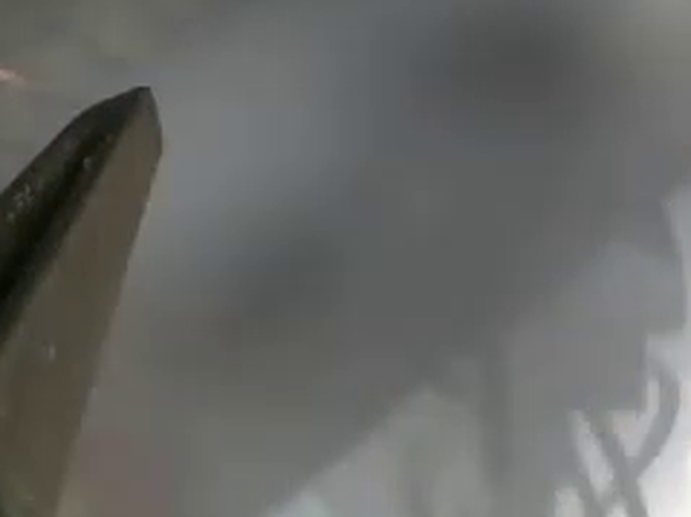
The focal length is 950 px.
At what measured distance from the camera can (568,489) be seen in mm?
291

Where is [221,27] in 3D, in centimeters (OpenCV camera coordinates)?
(-4.6, -8.7, 36.1)

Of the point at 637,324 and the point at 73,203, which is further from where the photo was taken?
the point at 637,324

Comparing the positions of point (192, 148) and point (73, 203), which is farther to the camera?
point (192, 148)

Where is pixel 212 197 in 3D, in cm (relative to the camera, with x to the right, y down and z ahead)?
(-4.6, -2.2, 34.8)

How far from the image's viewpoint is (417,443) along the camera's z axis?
0.308 metres

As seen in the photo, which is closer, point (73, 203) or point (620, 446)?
point (73, 203)

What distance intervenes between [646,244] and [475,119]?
0.236 ft

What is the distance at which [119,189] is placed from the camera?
11.5 cm

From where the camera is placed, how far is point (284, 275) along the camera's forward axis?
0.333 m

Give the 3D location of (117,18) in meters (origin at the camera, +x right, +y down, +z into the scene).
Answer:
(-0.077, -0.082, 0.333)

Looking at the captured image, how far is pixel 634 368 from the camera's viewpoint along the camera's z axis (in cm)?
29.3

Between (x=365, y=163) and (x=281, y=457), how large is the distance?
10.2 cm

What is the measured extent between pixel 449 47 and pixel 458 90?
0.056ft

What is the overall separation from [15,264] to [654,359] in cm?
23.4

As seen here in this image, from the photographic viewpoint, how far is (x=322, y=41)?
35.0 cm

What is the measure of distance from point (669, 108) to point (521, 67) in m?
0.052

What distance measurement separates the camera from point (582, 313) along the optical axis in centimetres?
30.1

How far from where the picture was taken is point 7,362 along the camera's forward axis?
0.088 meters

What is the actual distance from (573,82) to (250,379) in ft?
0.487

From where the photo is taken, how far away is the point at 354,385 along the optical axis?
318 mm
